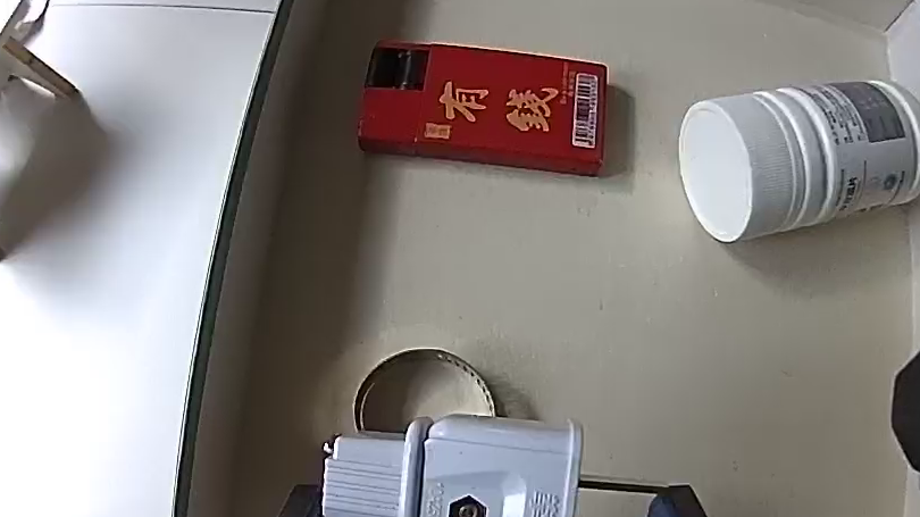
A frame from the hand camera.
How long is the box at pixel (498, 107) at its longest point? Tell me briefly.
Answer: Around 2.6 in, longest side.
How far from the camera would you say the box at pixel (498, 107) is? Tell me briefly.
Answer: About 7.3 in.
